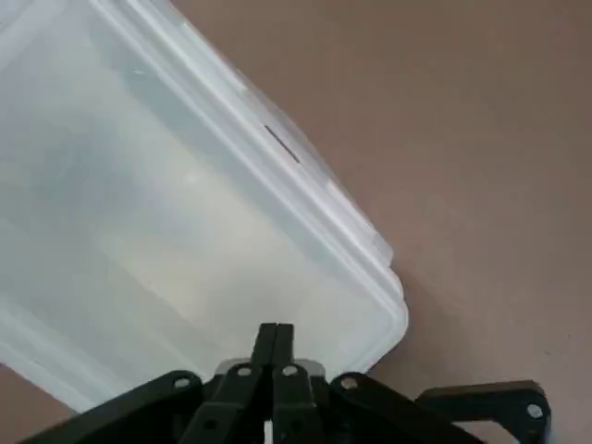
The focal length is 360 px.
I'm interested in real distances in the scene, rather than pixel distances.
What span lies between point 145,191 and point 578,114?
358mm

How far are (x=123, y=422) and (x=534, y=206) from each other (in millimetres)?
347

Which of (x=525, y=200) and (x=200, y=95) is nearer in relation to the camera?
(x=200, y=95)

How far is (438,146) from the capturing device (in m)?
0.291

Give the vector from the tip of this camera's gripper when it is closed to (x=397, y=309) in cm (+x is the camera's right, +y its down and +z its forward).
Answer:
(5.6, -1.1, 1.6)

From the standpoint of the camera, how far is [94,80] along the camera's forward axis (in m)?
0.203

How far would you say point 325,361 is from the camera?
0.301 m

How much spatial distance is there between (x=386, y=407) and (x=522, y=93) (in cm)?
30.1

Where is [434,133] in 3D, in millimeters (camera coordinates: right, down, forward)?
(110, -75, 288)

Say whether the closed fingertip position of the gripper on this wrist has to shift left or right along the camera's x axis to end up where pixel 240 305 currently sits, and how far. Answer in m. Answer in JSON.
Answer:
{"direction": "left", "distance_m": 0.037}

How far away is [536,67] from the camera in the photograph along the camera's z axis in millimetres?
288

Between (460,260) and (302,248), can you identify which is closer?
(302,248)

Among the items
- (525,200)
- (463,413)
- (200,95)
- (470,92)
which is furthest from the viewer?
(525,200)

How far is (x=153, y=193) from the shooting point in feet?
0.845

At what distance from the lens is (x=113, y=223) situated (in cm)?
25.9

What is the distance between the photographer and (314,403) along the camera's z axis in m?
0.089

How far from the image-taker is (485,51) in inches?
11.00

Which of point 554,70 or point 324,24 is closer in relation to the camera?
point 324,24

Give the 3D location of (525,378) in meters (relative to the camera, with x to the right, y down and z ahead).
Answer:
(0.229, 0.152, 0.356)

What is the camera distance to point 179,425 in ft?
0.254

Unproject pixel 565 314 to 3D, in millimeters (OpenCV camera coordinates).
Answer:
(262, 86, 347)

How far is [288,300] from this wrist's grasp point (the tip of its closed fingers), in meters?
0.137

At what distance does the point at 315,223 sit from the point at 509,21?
0.246m

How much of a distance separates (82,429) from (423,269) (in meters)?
0.280

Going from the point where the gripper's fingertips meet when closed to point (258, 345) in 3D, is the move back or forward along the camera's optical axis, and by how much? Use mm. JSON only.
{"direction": "back", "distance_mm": 26}

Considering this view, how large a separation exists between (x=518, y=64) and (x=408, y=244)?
0.169m

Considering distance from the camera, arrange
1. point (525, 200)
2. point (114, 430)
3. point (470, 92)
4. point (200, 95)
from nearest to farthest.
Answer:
point (114, 430)
point (200, 95)
point (470, 92)
point (525, 200)
